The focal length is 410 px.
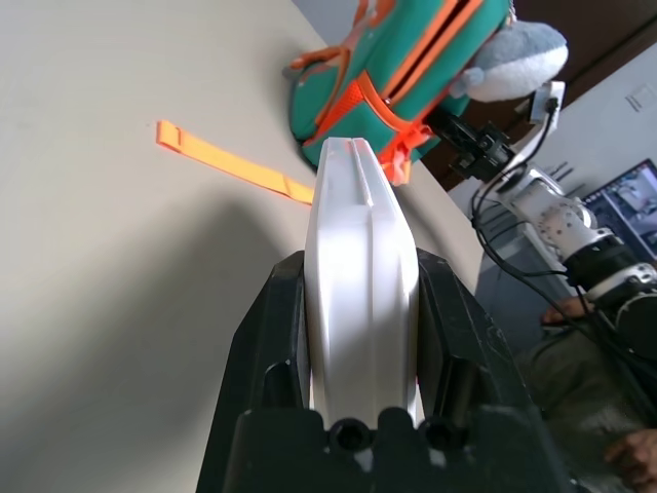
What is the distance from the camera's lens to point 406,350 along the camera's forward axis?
10.3 centimetres

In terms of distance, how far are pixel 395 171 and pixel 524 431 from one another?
40.9 centimetres

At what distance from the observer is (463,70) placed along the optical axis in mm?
387

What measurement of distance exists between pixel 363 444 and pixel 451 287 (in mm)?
50

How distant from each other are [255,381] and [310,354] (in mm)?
32

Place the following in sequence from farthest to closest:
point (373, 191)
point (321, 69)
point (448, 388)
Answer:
1. point (321, 69)
2. point (373, 191)
3. point (448, 388)

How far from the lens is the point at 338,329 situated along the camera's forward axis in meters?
0.101

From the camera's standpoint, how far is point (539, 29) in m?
0.379

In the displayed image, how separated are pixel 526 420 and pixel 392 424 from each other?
0.069 feet

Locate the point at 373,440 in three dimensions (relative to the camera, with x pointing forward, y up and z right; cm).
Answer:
(6.1, -2.9, 0.7)

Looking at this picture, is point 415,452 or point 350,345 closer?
point 415,452

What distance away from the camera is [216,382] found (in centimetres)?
23.0

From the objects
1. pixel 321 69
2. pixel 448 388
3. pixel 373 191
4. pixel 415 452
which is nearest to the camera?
pixel 415 452

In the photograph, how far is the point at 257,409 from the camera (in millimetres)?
66

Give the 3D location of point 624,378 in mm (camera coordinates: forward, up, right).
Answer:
(772, -243, 565)

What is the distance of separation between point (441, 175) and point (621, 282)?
2018mm

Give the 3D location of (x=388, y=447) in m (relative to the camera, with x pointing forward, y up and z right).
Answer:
(0.059, -0.029, 0.009)

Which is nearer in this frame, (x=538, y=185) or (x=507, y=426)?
(x=507, y=426)

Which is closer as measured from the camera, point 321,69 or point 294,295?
point 294,295

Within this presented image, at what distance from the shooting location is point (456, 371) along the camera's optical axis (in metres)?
0.079

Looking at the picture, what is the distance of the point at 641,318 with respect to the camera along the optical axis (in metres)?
0.431

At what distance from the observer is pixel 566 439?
0.804 metres

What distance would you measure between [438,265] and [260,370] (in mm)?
57
